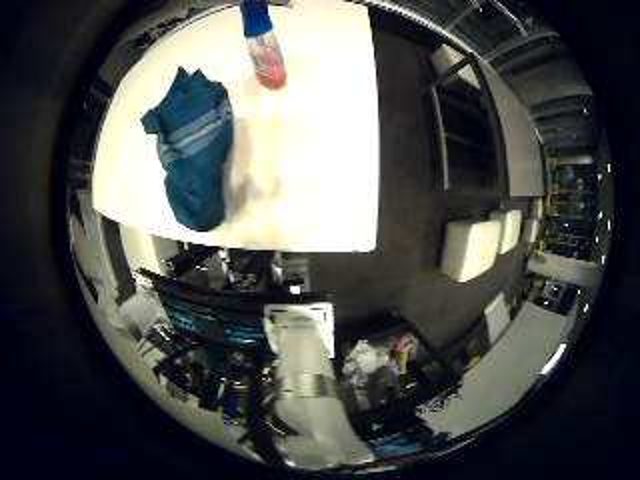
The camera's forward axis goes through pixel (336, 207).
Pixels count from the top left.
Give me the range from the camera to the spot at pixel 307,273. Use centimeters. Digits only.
63
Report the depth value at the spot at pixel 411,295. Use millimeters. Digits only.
1094
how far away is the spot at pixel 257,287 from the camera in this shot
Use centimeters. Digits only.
29
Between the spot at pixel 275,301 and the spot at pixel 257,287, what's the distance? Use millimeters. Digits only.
70
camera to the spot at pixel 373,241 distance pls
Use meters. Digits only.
0.33
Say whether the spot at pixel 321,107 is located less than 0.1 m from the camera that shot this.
no
